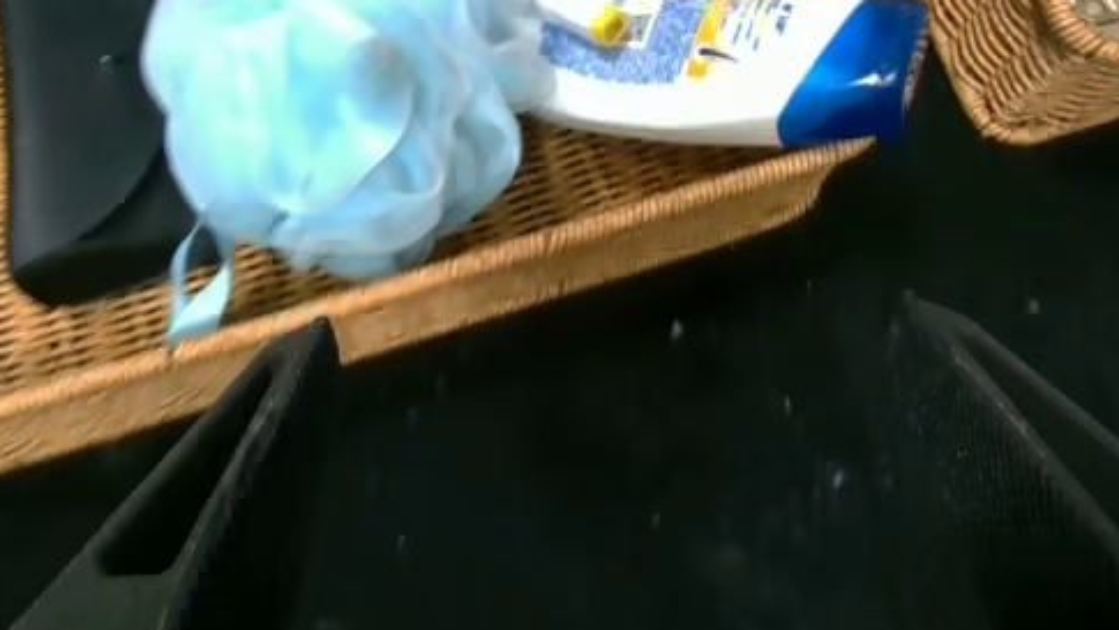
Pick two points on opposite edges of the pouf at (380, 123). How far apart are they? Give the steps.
Physical size: about 12.8 cm
Edge pixels: (163, 146), (526, 109)
Size in the image = sqrt((526 - 163)^2 + (146 - 109)^2) = 365 px
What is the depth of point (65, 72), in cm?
29.1
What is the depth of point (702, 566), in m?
0.300
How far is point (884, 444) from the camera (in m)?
0.313
